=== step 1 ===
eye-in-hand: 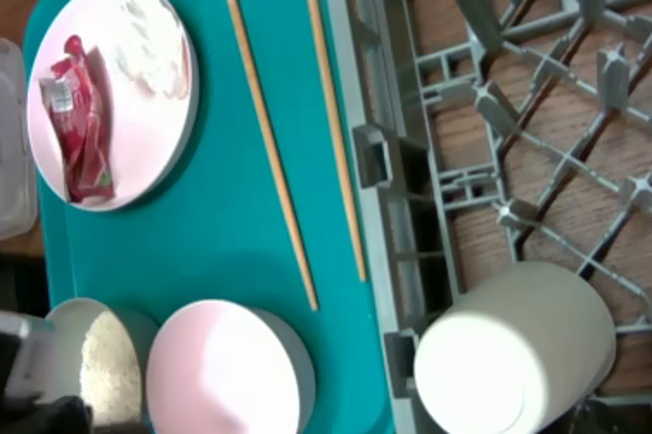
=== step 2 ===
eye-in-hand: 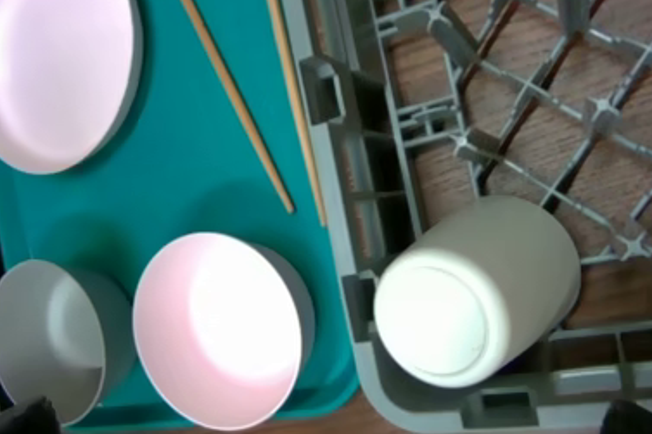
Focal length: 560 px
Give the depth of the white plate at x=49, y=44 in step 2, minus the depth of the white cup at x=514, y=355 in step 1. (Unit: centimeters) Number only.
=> 22.3
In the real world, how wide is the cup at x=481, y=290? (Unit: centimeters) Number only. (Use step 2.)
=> 5.9
